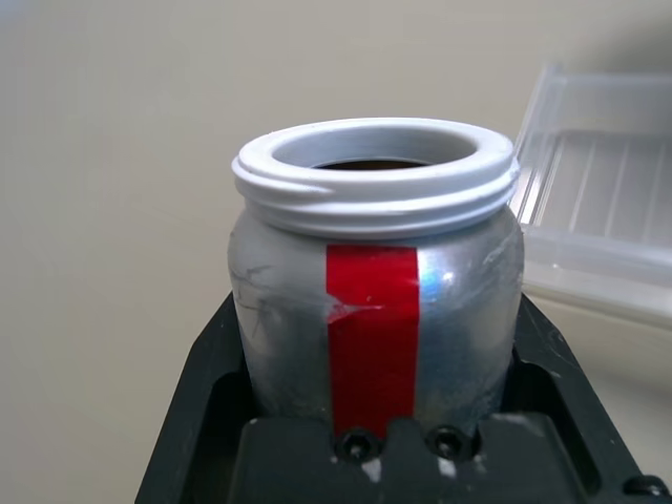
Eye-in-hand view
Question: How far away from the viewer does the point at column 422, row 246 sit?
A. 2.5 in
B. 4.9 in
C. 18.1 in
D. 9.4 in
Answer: A. 2.5 in

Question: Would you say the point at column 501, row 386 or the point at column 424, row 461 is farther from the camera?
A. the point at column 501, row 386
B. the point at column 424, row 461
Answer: A. the point at column 501, row 386

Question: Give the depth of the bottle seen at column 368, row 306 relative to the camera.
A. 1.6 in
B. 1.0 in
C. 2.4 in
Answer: C. 2.4 in

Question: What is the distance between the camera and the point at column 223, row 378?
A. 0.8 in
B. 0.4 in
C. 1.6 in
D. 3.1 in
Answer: D. 3.1 in

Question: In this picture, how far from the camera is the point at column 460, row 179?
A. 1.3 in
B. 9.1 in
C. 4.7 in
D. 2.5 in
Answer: D. 2.5 in

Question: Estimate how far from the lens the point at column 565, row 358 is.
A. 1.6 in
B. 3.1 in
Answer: B. 3.1 in

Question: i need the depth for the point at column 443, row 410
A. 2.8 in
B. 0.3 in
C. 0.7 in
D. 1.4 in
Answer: A. 2.8 in

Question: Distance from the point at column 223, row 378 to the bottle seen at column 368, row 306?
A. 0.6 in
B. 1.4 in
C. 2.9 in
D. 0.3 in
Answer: B. 1.4 in

